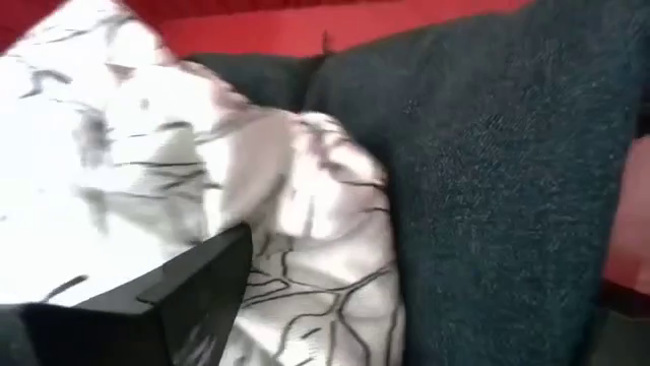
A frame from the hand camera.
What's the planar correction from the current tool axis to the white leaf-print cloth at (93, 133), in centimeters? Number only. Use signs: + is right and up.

-9.1, 3.3

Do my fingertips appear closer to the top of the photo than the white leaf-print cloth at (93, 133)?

no

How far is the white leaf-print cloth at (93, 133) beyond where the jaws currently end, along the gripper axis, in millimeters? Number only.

15

